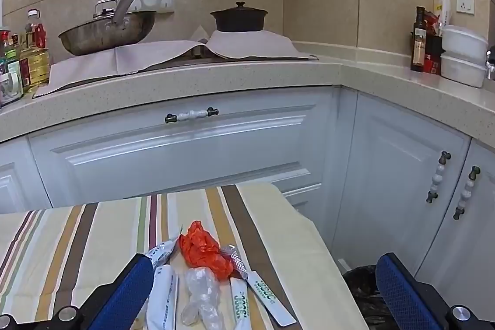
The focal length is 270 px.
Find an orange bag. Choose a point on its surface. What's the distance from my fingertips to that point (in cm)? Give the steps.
Where the fingertips would meet: pixel (265, 252), depth ≈ 13.1 cm
Orange bag: pixel (199, 249), depth ≈ 31.3 cm
Forward = object depth − fingertip depth = 31.3 − 13.1 = 18.2 cm
Right of the fingertips ≈ -7.9 cm
Down from the fingertips ≈ 4.7 cm
Total distance = √(forward² + right² + down²) = √(18.2² + (-7.9)² + 4.7²) = 20.4 cm
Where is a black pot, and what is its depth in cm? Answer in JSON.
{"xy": [236, 19], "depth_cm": 72.9}
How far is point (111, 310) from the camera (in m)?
0.073
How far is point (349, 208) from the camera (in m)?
0.811
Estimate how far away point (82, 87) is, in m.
0.423
